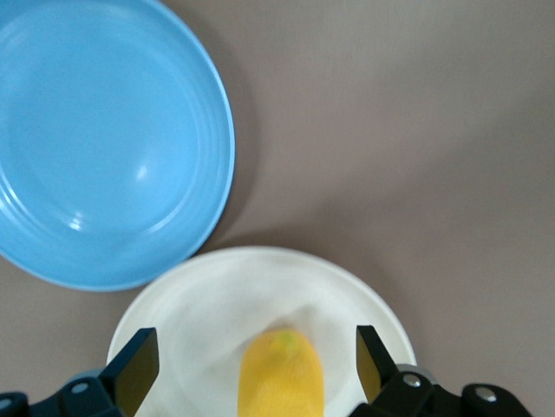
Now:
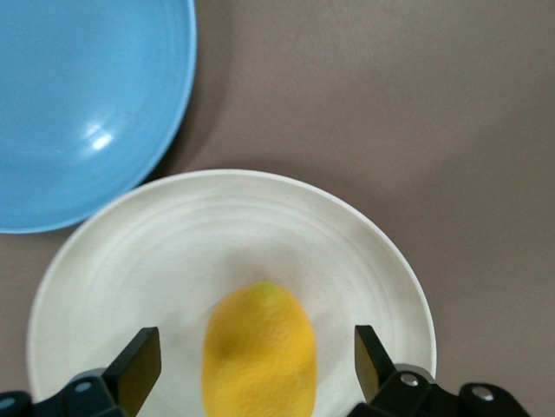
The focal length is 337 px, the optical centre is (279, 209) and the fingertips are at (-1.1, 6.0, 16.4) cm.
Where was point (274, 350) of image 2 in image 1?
[292, 385]
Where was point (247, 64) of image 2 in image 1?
[271, 159]
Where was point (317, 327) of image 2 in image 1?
[325, 362]
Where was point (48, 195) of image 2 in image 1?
[120, 259]
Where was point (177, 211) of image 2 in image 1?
[218, 277]
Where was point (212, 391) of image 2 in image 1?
[247, 414]
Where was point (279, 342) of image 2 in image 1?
[296, 379]
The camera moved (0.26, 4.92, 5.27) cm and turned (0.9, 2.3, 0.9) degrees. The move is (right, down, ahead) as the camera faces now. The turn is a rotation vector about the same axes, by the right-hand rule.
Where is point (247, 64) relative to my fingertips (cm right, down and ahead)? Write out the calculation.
In image 1: (271, 159)
Lens distortion: small
With the camera's turn undone = (271, 159) rotated by (-0.9, -2.3, -0.9) degrees = (257, 165)
Parallax in y = 165 - 64 = 101 px
Pixels from centre = 165 - 209 = -44 px
Depth = (focal length · move down - pixels from centre · move ahead) / parallax = (337 · 4.92 - (-44) · 5.27) / 101 = (1658.04 - (-231.88)) / 101 = 1889.92 / 101 = 18.7 cm
Right of the camera = (x - centre x) · depth / focal length = (247 - 279) · 18.7 / 337 = -1.8 cm
Down from the camera = (y - centre y) · depth / focal length = (64 - 209) · 18.7 / 337 = -8.0 cm
Offset = (right, down, depth) - fingertips = (-1.8, -8.0, 18.7) - (-1.1, 6.0, 16.4) = (-0.7, -14.0, 2.3) cm
Between the fingers? no
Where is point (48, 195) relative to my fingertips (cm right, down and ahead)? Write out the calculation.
In image 1: (120, 259)
Lens distortion: small
With the camera's turn undone = (120, 259) rotated by (-0.9, -2.3, -0.9) degrees = (104, 268)
Parallax in y = 268 - 195 = 73 px
Pixels from centre = 268 - 209 = 59 px
Depth = (focal length · move down - pixels from centre · move ahead) / parallax = (337 · 4.92 - 59 · 5.27) / 73 = (1658.04 - 310.93) / 73 = 1347.11 / 73 = 18.5 cm
Right of the camera = (x - centre x) · depth / focal length = (48 - 279) · 18.5 / 337 = -12.7 cm
Down from the camera = (y - centre y) · depth / focal length = (195 - 209) · 18.5 / 337 = -0.8 cm
Offset = (right, down, depth) - fingertips = (-12.7, -0.8, 18.5) - (-1.1, 6.0, 16.4) = (-11.6, -6.8, 2.1) cm
Between the fingers? no
